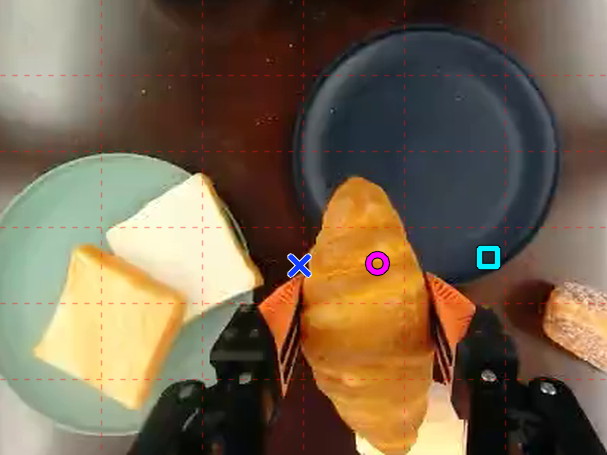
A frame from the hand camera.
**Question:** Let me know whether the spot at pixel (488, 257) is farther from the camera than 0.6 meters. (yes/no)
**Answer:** No.

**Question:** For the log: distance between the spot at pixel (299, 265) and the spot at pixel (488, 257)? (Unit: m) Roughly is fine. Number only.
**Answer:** 0.18

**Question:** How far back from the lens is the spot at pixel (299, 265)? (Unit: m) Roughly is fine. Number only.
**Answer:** 0.35

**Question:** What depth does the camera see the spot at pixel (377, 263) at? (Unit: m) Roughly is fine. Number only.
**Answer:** 0.15

